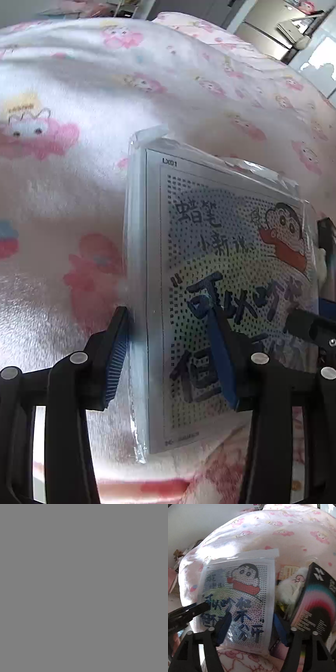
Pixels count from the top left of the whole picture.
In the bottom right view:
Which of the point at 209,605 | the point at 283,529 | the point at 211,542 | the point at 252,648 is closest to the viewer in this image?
the point at 252,648

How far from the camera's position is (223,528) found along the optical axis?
32.9 cm

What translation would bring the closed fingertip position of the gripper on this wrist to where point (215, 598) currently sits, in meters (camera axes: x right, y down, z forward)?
(-0.069, -0.025, 0.008)

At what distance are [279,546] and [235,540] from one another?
16.3cm

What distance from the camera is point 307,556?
0.171 metres

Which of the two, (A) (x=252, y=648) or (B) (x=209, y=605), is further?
(B) (x=209, y=605)

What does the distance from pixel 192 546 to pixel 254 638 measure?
1709 millimetres

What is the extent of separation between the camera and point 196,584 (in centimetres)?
20.8

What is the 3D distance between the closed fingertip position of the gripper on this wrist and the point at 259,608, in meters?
0.024

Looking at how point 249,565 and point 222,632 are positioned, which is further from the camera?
point 249,565

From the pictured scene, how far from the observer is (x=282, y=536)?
0.207 metres

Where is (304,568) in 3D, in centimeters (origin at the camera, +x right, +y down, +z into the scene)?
(12.5, -4.8, 15.4)

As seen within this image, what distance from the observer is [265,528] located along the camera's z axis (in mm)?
279

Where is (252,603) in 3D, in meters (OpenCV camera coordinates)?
(0.001, 0.023, 0.113)

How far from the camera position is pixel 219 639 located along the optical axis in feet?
0.209

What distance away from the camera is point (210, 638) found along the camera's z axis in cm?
5.6

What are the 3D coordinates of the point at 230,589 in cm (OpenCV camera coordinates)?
(-3.5, 0.3, 12.8)

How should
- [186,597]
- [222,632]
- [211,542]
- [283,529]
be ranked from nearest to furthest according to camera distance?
[222,632] < [186,597] < [283,529] < [211,542]

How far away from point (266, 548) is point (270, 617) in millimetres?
176

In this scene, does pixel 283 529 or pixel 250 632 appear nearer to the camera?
pixel 250 632

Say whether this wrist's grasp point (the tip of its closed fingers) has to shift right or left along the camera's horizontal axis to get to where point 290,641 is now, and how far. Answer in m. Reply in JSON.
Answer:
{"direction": "right", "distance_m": 0.035}

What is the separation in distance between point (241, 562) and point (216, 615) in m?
0.105

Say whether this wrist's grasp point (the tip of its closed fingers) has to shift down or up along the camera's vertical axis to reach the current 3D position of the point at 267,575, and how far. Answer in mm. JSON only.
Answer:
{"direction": "up", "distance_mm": 62}

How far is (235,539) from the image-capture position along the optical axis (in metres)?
0.256

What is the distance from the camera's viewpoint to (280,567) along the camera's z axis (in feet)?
0.590

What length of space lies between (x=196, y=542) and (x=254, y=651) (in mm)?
1884

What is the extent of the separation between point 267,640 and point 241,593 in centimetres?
8.3
